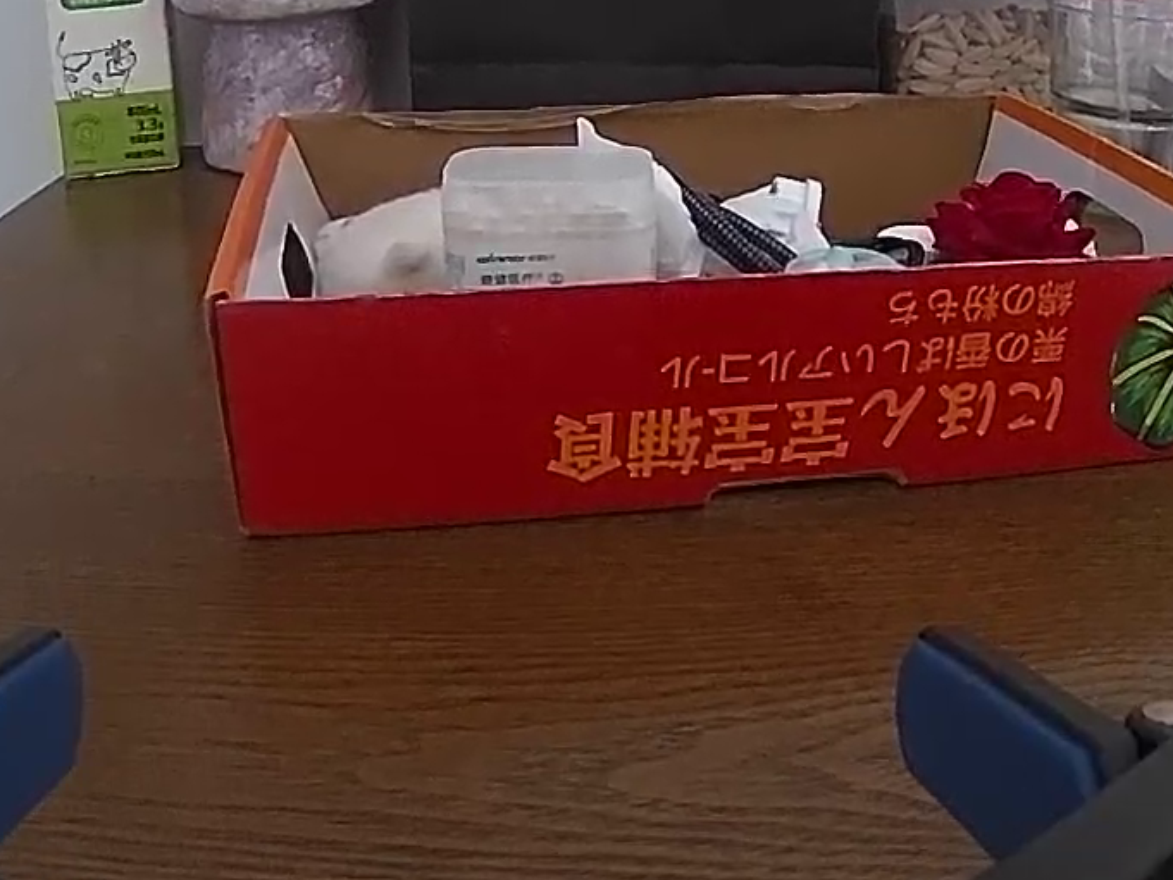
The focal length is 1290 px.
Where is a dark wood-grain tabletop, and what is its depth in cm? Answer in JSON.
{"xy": [539, 686], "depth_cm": 29.1}
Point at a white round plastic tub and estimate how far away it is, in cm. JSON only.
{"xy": [552, 221], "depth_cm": 38.7}
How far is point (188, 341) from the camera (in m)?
0.501
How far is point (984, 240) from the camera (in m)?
0.412
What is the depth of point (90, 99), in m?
0.737
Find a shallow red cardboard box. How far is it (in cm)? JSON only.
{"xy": [746, 393], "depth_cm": 34.8}
